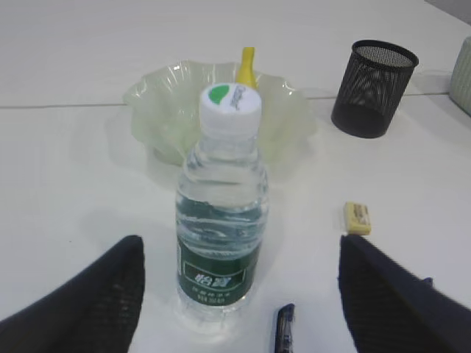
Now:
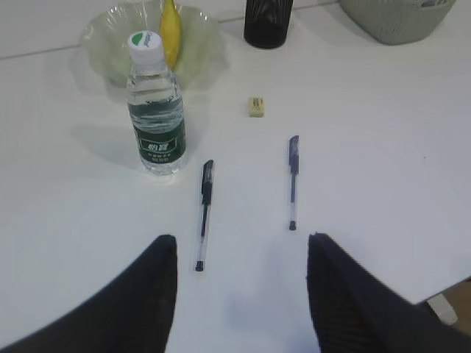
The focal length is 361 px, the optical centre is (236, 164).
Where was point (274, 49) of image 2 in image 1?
[371, 139]
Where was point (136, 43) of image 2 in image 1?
[217, 101]
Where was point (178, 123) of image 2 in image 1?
[255, 246]
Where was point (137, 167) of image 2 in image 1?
[168, 298]
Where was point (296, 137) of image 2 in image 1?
[429, 280]
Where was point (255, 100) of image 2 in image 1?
[357, 208]
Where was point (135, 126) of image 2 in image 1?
[181, 241]
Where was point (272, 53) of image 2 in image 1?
[369, 143]
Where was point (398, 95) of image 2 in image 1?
out of view
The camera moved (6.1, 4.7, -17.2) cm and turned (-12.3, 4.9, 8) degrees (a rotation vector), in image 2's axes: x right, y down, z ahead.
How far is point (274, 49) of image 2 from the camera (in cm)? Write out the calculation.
Same point in image 1: (371, 139)
Lens distortion: small
With the camera's turn undone = (371, 139) rotated by (12.3, -4.9, -8) degrees = (332, 44)
Disparity in x = 332 - 274 = 58 px
Pixels from centre = 332 - 236 = 96 px
Depth = (focal length · move right - pixels from centre · move ahead) / disparity = (361 · 6.1 - 96 · (-17.2)) / 58 = (2202.1 - (-1651.2)) / 58 = 3853.3 / 58 = 66.4 cm
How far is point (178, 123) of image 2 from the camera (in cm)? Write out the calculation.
Same point in image 1: (255, 246)
Lens distortion: small
With the camera's turn undone = (255, 246) rotated by (12.3, -4.9, -8) degrees = (230, 166)
Disparity in x = 230 - 178 = 52 px
Pixels from centre = 230 - 236 = -6 px
Depth = (focal length · move right - pixels from centre · move ahead) / disparity = (361 · 6.1 - (-6) · (-17.2)) / 52 = (2202.1 - 103.2) / 52 = 2098.9 / 52 = 40.4 cm
